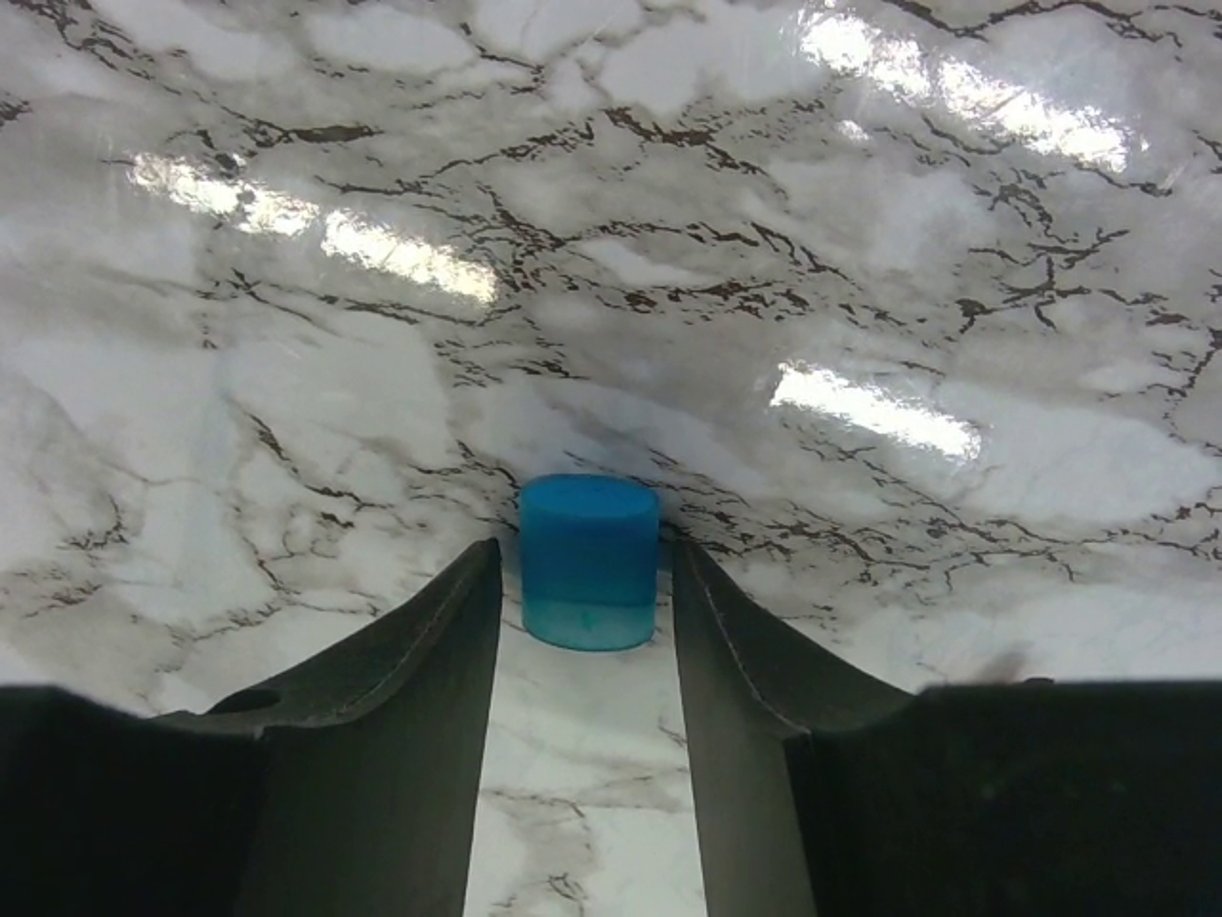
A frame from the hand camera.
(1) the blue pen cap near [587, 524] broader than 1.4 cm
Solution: yes
